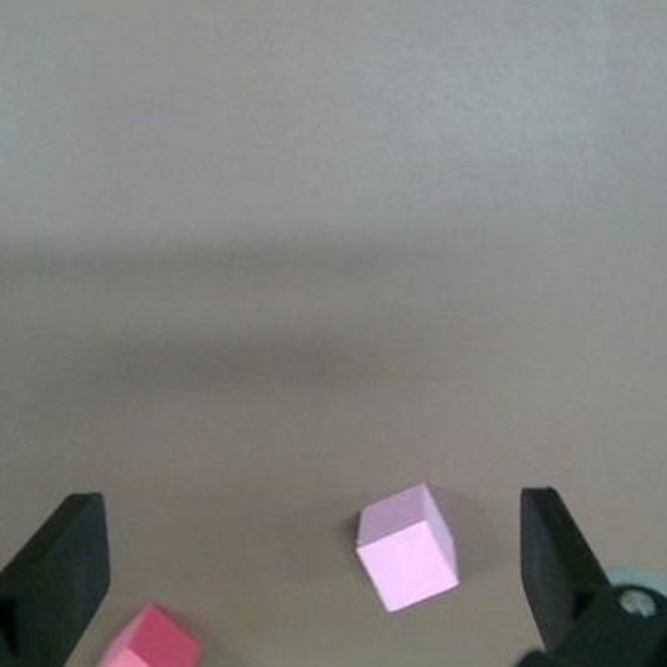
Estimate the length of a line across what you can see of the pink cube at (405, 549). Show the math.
Actual size ≈ 8.0 cm
Edges: (384, 500), (427, 596)
Apparent size = √((427 − 384)² + (596 − 500)²) = 105 px
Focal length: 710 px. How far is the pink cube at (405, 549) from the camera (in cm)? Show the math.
Depth = focal length × actual size ÷ apparent size = 710 × 8.0 ÷ 105 = 54.1 cm
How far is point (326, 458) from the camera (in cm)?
60.4
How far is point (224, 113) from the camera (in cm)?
57.2
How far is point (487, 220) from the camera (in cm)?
57.0
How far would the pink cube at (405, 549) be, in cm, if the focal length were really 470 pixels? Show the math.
Depth = focal length × actual size ÷ apparent size = 470 × 8.0 ÷ 105 = 35.8 cm
